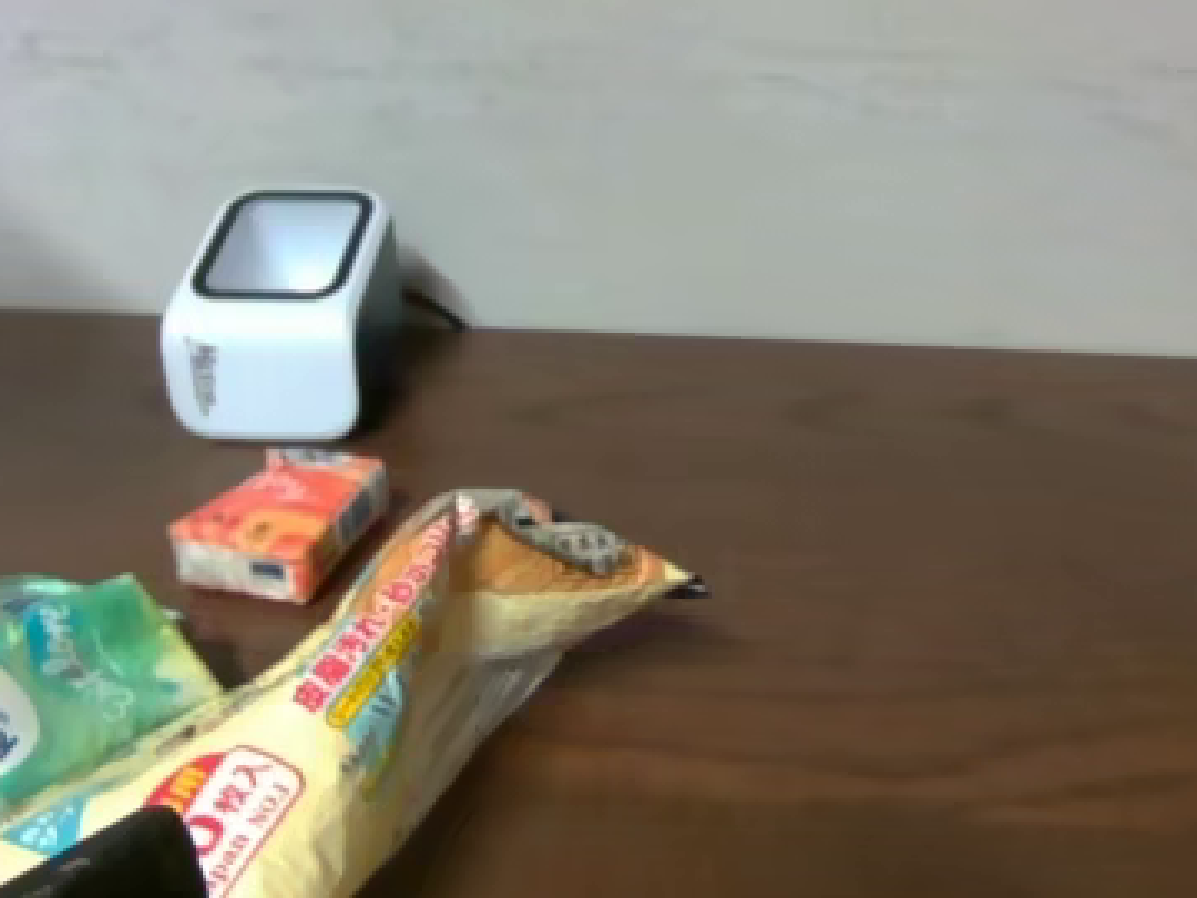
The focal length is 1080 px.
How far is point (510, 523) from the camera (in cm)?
30.3
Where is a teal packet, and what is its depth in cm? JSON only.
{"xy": [21, 693], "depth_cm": 28.3}
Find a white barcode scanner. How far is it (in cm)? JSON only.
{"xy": [287, 300], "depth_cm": 47.7}
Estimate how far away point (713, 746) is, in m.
0.337
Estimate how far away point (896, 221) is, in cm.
57.4
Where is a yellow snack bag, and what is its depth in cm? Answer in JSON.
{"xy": [300, 769], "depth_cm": 23.3}
